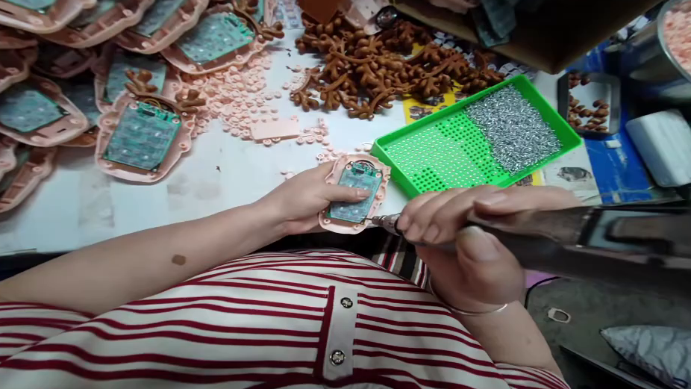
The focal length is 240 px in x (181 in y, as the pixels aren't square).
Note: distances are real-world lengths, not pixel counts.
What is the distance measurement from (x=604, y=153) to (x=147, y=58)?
619 millimetres

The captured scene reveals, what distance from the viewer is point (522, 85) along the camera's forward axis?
1.081 ft

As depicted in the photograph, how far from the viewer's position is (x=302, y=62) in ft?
1.10

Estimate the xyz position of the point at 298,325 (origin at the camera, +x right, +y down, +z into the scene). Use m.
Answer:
(-0.033, 0.123, 0.161)

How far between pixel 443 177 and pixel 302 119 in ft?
0.66

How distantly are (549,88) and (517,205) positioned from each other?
428 millimetres

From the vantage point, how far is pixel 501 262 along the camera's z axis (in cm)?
9.4

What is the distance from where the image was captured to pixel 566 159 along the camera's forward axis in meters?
0.35

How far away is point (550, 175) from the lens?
1.116ft

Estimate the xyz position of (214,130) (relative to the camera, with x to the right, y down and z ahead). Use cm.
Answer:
(-15.5, -9.9, 30.1)

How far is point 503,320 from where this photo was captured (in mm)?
190

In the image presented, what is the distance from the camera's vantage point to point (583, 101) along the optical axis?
0.37 meters

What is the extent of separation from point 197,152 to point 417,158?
265 mm

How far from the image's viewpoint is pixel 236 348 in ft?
0.46

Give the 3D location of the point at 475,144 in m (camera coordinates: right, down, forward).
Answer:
(0.173, -0.086, 0.324)

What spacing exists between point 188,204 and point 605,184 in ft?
1.89

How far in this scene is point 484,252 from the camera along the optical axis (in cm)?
9.5

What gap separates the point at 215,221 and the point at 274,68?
27.1 centimetres
